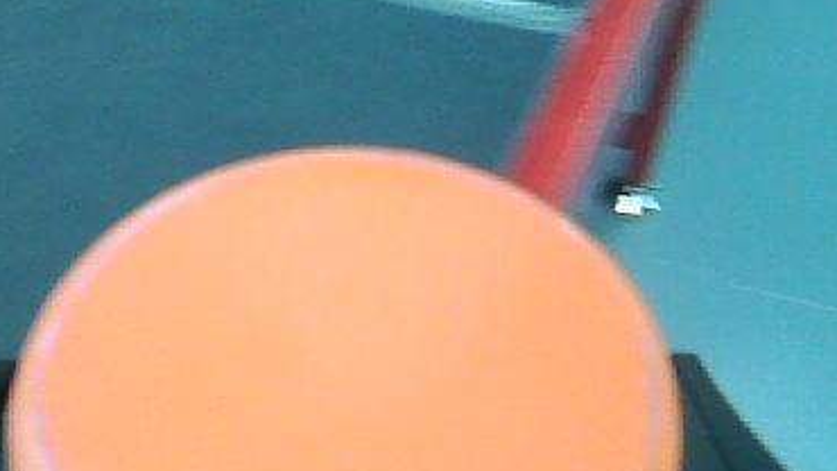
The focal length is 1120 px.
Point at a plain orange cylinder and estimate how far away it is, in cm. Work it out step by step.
Pixel: (344, 422)
Edge pixels: (10, 425), (677, 425)
Size in the image = 677 - 10 = 667 px
Actual size: about 4.9 cm
Distance from the camera = focal length * actual size / size in the image = 1120 * 4.9 / 667 = 8.2 cm
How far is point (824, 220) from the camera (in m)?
1.811
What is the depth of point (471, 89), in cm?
60.6
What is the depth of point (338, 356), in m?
0.087
